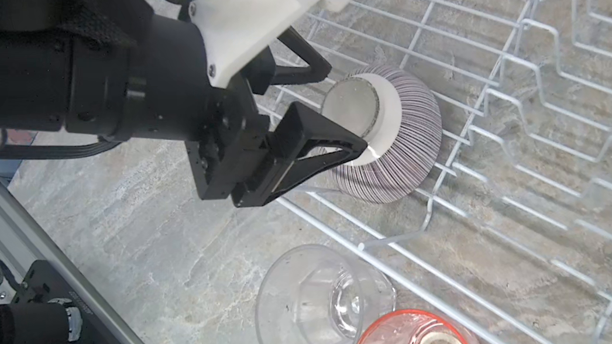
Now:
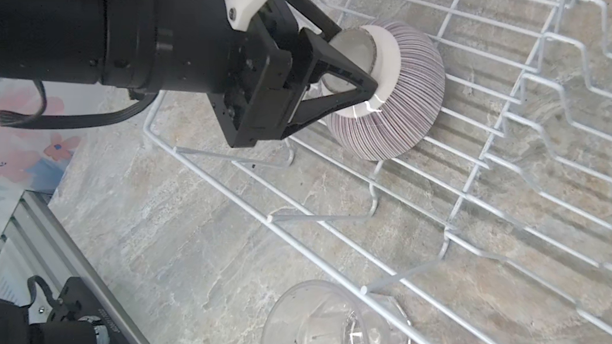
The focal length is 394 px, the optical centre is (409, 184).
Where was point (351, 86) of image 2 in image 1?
moved
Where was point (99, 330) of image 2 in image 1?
[71, 312]
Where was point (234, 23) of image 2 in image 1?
moved
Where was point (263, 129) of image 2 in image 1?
moved
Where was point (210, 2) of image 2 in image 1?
moved
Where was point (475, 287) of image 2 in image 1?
[455, 255]
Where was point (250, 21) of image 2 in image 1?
moved
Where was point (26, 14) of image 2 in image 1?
moved
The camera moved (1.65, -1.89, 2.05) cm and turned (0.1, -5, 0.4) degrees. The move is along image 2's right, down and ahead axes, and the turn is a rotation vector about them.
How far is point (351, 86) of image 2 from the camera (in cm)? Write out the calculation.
In image 1: it moved, so can't triangulate
Depth ~ 27.2 cm
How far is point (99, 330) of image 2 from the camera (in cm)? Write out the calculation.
In image 1: (71, 312)
Lens distortion: small, but non-square pixels can throw off triangulation
Depth ~ 44.2 cm
